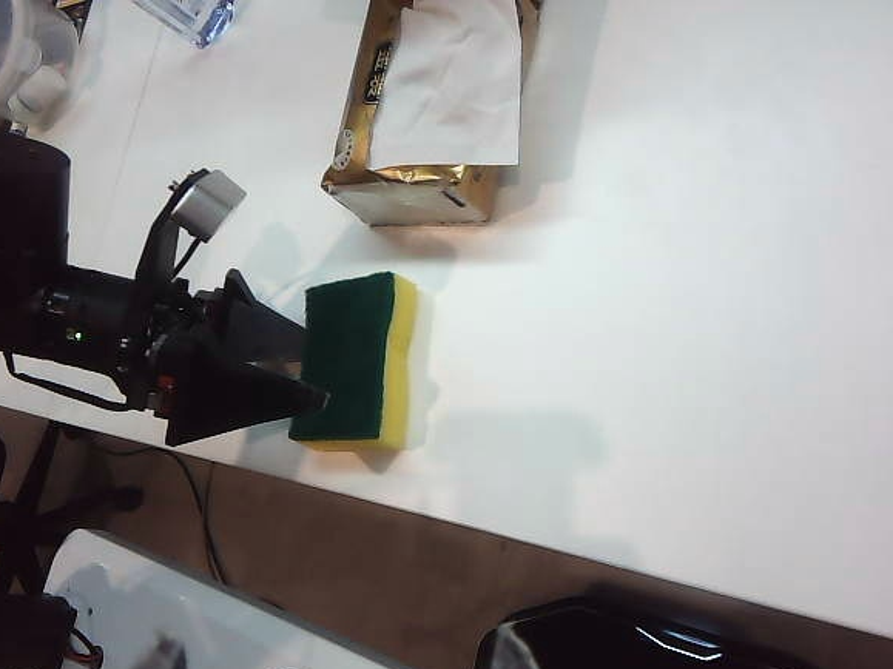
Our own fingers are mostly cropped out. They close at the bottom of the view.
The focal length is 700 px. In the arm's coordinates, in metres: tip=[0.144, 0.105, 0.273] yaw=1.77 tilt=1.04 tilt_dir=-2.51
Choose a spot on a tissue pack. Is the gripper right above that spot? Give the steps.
Tissue pack: pixel (411, 193)
Going straight down, the gripper lands at: (751, 637)
Gap right in the picture ≈ -0.140 m
Gap up in the picture ≈ 0.236 m
Picture right, in the arm's axes = (cos(yaw), sin(yaw)) = (cos(1.77), sin(1.77)) = (-0.198, 0.980)
Picture up, in the arm's axes = (-sin(yaw), cos(yaw)) = (-0.980, -0.198)
Move = gap right × picture right + gap up × picture up = -0.140 × (-0.198, 0.980) + 0.236 × (-0.980, -0.198) = (-0.204, -0.184) m
New position = tip + move = (0.144, 0.105) + (-0.204, -0.184) = (-0.060, -0.079) m
Distance to move = √((-0.204)² + (-0.184)²) = 0.275 m
Lined up (within 0.02 m)? 0.275 ≥ 0.02, so no
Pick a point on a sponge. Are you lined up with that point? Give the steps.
Sponge: pixel (360, 319)
Going straight down, the gripper lands at: (751, 637)
Gap right in the picture ≈ -0.188 m
Gap up in the picture ≈ 0.174 m
Picture right, in the arm's axes = (cos(yaw), sin(yaw)) = (cos(1.77), sin(1.77)) = (-0.198, 0.980)
Picture up, in the arm's axes = (-sin(yaw), cos(yaw)) = (-0.980, -0.198)
Move = gap right × picture right + gap up × picture up = -0.188 × (-0.198, 0.980) + 0.174 × (-0.980, -0.198) = (-0.133, -0.219) m
New position = tip + move = (0.144, 0.105) + (-0.133, -0.219) = (0.011, -0.114) m
Distance to move = √((-0.133)² + (-0.219)²) = 0.256 m
Lined up (within 0.02 m)? 0.256 ≥ 0.02, so no
